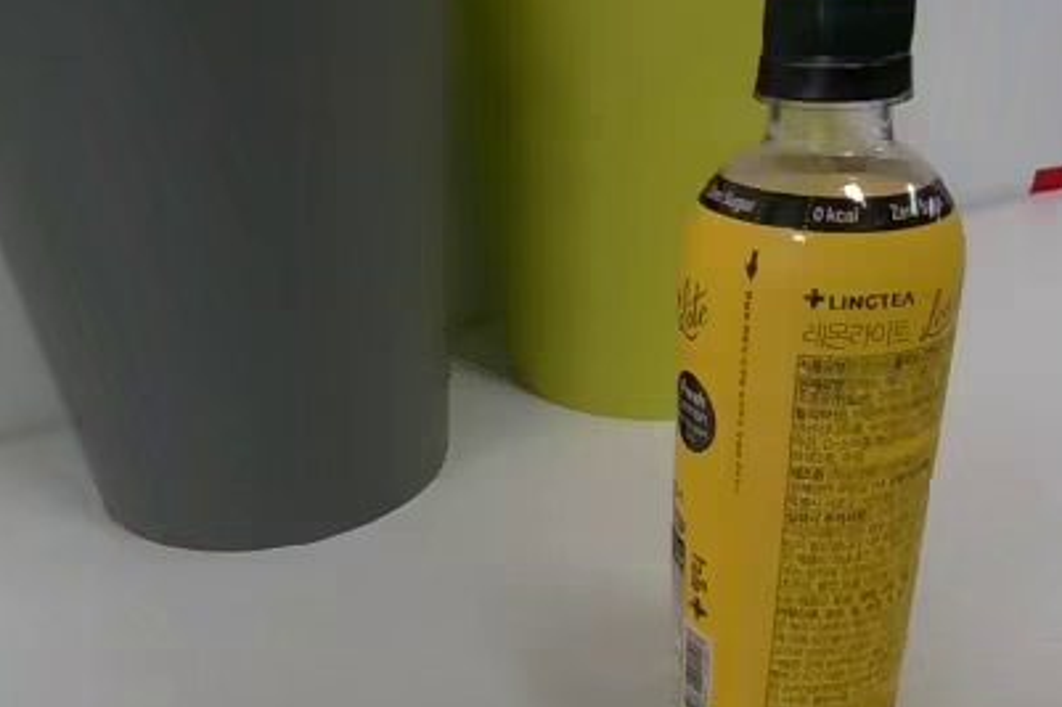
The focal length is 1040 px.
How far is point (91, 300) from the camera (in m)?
0.36
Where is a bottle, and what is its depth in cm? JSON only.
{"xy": [819, 300], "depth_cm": 20.9}
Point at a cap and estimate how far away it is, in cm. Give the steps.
Location: (811, 41)
Edge pixels: (764, 39), (909, 39)
Apparent size = 909 - 764 = 145 px
True size ≈ 2.8 cm
Distance from the camera = focal length × true size / apparent size = 1040 × 2.8 / 145 = 20.1 cm
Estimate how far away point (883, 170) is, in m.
0.21
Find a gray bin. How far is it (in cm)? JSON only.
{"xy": [223, 199], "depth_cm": 33.5}
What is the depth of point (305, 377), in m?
0.38
